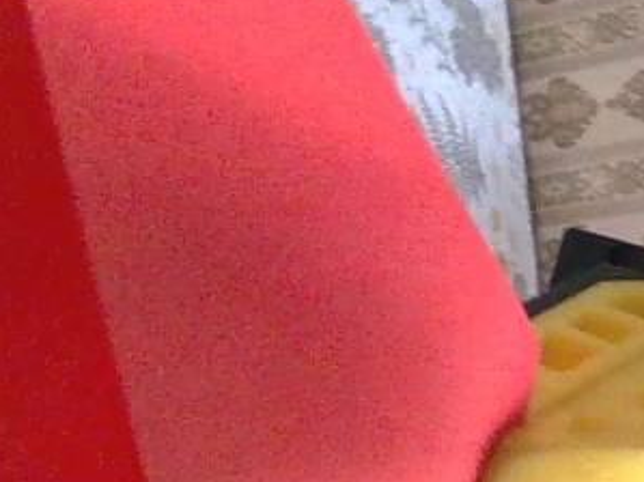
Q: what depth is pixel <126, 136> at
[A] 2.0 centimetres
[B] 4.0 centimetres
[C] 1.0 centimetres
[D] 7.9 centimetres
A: D
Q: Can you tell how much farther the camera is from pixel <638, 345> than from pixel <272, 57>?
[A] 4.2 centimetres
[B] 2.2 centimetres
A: A
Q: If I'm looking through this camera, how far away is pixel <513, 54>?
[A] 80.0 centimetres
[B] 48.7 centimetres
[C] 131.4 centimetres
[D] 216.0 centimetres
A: A
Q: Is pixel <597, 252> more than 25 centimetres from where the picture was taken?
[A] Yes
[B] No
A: B
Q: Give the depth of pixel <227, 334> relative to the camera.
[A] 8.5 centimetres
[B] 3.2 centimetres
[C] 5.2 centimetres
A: A
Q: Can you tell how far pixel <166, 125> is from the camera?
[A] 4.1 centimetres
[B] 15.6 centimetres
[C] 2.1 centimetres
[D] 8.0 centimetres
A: D
